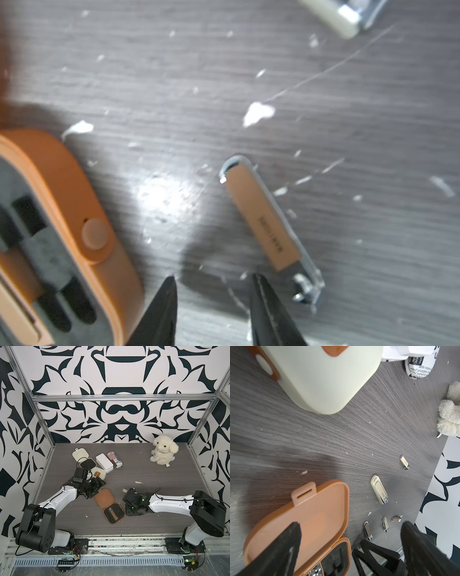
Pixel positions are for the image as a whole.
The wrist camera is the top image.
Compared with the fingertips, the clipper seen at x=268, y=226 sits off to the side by 0.017 metres right.
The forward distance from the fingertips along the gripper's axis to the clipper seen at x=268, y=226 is 0.005 metres.
